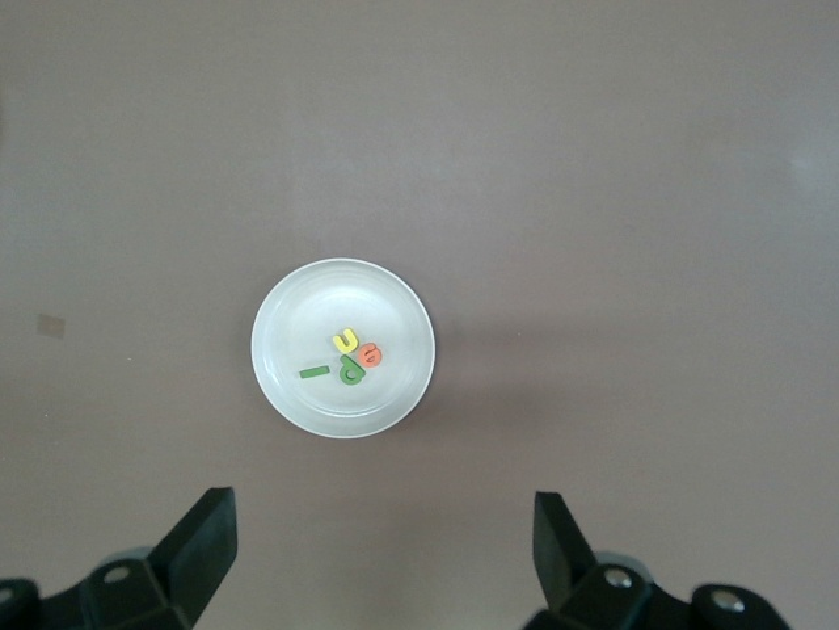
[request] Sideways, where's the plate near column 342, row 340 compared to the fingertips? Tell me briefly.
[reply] Approximately 7.4cm to the left.
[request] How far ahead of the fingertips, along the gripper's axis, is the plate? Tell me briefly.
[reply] Something like 40.2cm.
